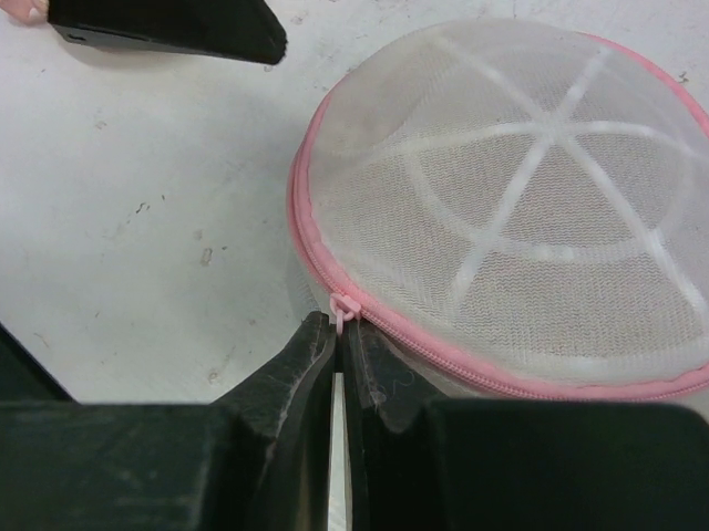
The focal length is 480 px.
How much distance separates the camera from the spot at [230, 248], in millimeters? approximately 288 millimeters
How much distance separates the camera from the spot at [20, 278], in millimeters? approximately 304 millimeters
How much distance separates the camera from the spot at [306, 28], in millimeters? approximately 345 millimeters
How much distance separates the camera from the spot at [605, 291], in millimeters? approximately 128 millimeters
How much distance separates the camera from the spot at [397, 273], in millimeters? approximately 138 millimeters
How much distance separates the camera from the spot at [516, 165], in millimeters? approximately 145 millimeters
